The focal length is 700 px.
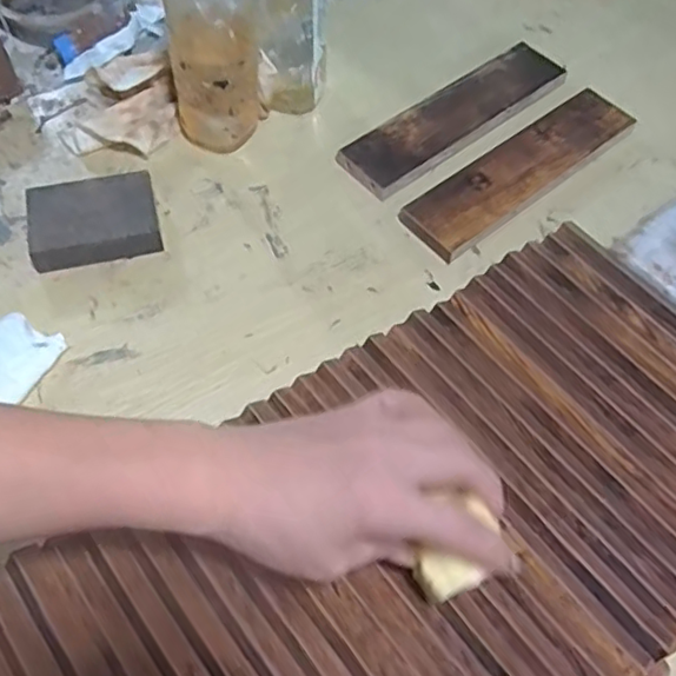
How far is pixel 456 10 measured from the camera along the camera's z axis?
31.08 inches

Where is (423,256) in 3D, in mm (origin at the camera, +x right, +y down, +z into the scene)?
(70, -67, 577)

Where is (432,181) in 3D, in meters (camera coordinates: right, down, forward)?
(0.083, -0.136, 0.611)

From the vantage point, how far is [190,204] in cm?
60.2

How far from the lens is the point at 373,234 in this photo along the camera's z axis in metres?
0.588

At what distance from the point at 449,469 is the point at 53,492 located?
178 mm

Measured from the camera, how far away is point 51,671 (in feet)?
1.178

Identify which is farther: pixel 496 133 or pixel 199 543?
pixel 496 133

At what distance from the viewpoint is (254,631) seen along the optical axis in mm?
371

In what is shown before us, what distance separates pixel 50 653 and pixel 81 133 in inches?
17.46

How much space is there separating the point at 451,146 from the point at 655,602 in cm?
40.9

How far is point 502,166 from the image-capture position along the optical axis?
619 millimetres

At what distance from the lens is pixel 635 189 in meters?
0.653

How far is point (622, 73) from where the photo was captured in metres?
0.740

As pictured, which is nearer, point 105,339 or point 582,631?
point 582,631

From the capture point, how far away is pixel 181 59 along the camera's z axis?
54.3cm

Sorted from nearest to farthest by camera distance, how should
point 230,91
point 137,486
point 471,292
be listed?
point 137,486 → point 471,292 → point 230,91

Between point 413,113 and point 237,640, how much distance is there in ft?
1.575

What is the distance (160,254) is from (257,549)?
32.0 centimetres

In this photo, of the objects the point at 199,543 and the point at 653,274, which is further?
the point at 653,274

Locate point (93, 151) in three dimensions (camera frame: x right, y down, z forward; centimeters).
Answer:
(-22.3, -17.1, 64.1)

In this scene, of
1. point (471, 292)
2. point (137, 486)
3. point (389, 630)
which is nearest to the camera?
point (137, 486)

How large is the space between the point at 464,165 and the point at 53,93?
39.5cm
